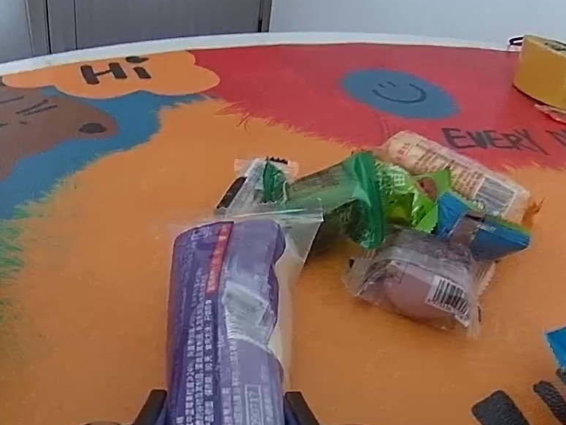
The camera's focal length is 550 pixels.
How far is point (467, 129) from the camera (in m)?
0.360
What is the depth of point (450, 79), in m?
0.432
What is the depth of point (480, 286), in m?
0.226
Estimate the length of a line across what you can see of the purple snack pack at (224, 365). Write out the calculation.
Real size ≈ 3.0 cm
Edge pixels: (167, 367), (280, 364)
Apparent size = √((280 - 167)² + (367 - 364)²) = 113 px
